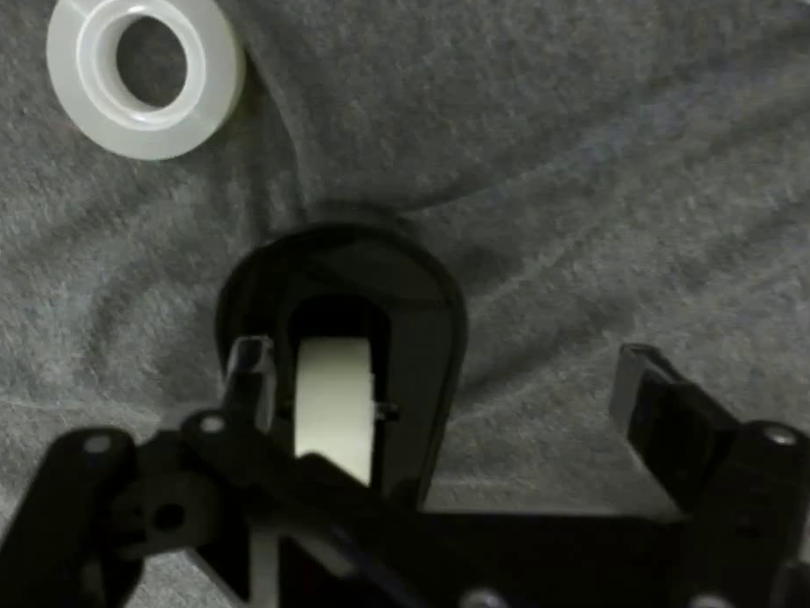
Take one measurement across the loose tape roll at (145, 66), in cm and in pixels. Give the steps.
Actual size ≈ 5.4 cm
Edges: (49, 69), (243, 69)
Apparent size = 243 - 49 = 194 px
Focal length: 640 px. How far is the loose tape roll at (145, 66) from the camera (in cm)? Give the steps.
Depth = focal length × actual size / apparent size = 640 × 5.4 / 194 = 17.8 cm
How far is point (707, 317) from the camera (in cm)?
21.7
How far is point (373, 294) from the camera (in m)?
0.153
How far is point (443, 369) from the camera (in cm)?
16.1
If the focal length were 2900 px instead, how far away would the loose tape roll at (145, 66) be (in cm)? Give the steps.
Depth = focal length × actual size / apparent size = 2900 × 5.4 / 194 = 80.7 cm
